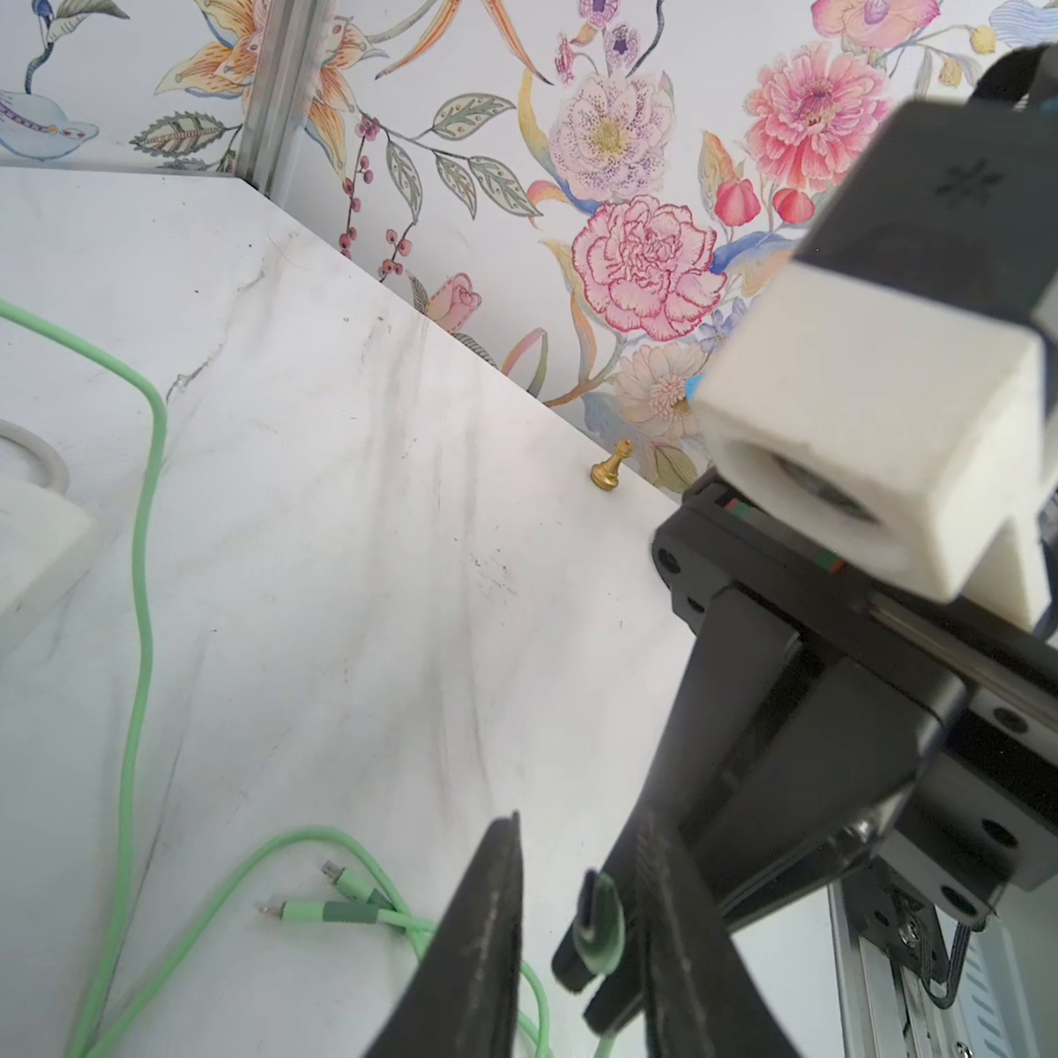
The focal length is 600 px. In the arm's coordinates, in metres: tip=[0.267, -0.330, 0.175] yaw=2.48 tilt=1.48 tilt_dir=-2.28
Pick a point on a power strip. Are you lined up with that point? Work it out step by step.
Power strip: pixel (7, 553)
Where the gripper would land if lowered straight down: (585, 851)
Offset right in the picture ≈ -0.164 m
Offset up in the picture ≈ 0.121 m
Picture right, in the arm's axes = (cos(yaw), sin(yaw)) = (cos(2.48), sin(2.48)) = (-0.789, 0.614)
Picture up, in the arm's axes = (-sin(yaw), cos(yaw)) = (-0.614, -0.789)
Move = offset right × picture right + offset up × picture up = -0.164 × (-0.789, 0.614) + 0.121 × (-0.614, -0.789) = (0.055, -0.196) m
Goal = tip + move = (0.267, -0.330) + (0.055, -0.196) = (0.322, -0.526) m
Length of the move = √(0.055² + (-0.196)²) = 0.204 m
Lined up (within 0.02 m)? 0.204 ≥ 0.02, so no
